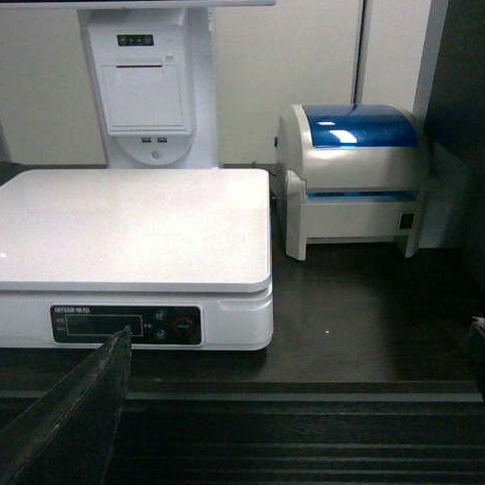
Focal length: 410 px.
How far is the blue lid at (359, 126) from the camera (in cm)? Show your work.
True size ≈ 12.2 cm
Endpoints: (310, 126), (413, 126)
Size in pixels = 413 - 310 = 103 px
Distance from the camera = focal length * true size / size in pixels = 410 * 12.2 / 103 = 48.6 cm
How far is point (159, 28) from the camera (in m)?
0.54
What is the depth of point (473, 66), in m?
0.39
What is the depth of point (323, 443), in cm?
40.4
